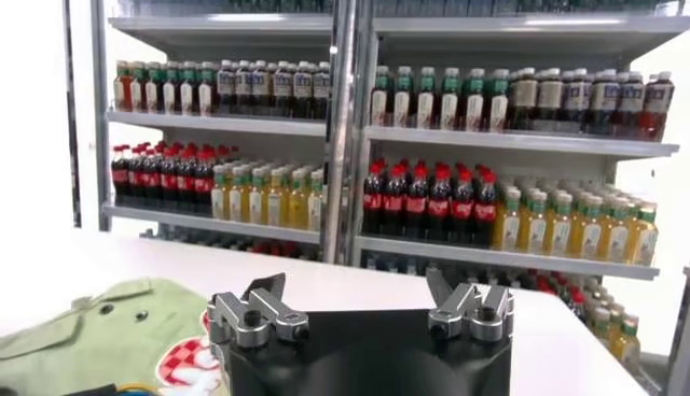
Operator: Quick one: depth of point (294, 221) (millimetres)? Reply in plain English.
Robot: From where the picture was taken, point (294, 221) is about 1226 mm away.
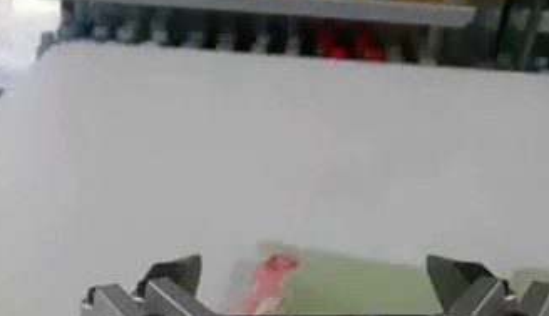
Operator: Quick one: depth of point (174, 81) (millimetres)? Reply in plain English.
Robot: From where the picture was taken, point (174, 81) is about 540 mm away.
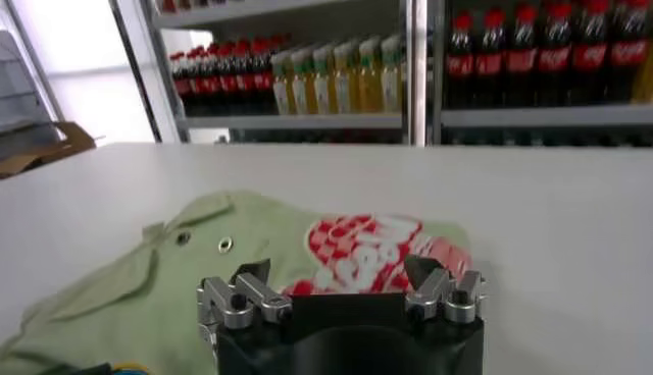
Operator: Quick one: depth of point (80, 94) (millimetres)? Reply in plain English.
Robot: From where the picture was taken, point (80, 94) is about 2416 mm away.
